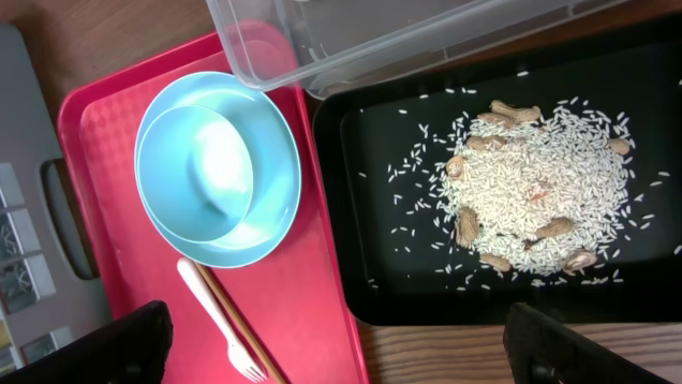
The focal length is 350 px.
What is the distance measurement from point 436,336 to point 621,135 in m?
0.212

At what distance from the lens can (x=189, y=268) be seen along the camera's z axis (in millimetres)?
368

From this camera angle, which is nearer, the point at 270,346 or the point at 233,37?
the point at 233,37

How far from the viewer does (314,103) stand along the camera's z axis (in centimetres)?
30.1

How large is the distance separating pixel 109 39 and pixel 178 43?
9.0cm

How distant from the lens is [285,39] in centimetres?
29.0

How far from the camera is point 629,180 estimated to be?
0.245 metres

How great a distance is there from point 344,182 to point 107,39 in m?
0.302

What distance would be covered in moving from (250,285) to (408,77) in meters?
0.252

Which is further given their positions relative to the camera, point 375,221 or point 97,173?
point 97,173

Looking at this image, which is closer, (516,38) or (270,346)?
(516,38)

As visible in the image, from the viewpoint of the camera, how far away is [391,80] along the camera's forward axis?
255 millimetres

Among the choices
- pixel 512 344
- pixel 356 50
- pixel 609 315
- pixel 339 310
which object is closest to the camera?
pixel 512 344

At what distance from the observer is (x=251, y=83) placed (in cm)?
21.0

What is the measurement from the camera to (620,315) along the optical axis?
0.784ft

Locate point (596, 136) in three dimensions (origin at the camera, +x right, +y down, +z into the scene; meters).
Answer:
(0.181, -0.039, 0.246)

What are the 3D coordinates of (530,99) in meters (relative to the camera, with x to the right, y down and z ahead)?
(0.139, -0.068, 0.255)

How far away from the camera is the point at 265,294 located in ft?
1.159

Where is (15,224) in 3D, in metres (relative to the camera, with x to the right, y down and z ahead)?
(-0.342, 0.034, 0.359)

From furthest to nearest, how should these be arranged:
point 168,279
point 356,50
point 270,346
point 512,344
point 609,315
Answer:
point 168,279 > point 270,346 > point 609,315 > point 356,50 > point 512,344

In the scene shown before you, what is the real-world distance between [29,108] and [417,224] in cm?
44.8

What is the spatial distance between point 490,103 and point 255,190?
0.196 metres

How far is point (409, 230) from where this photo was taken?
0.299m
